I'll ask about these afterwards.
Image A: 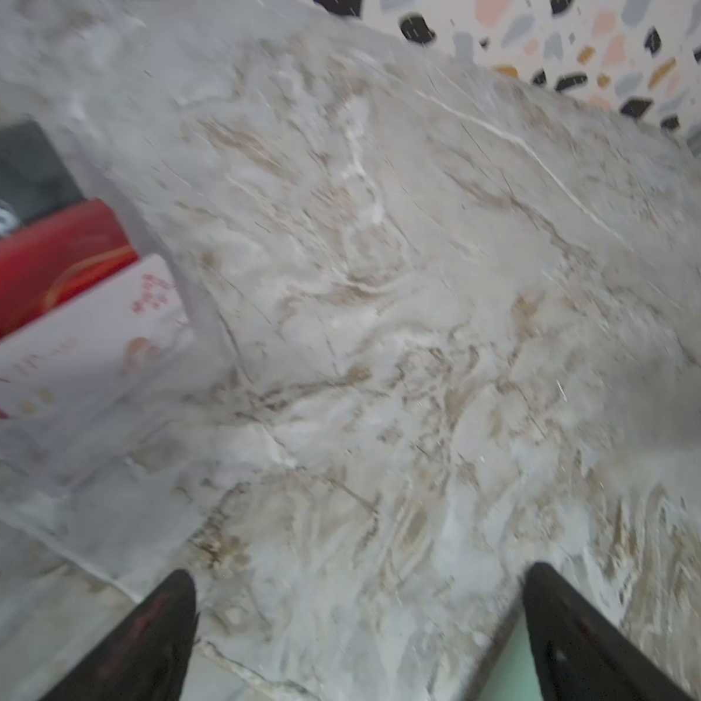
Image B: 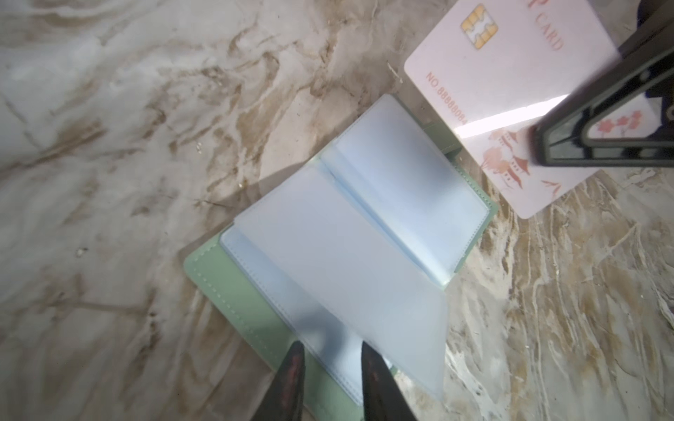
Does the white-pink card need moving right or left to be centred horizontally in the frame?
left
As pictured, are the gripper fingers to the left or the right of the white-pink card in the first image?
right
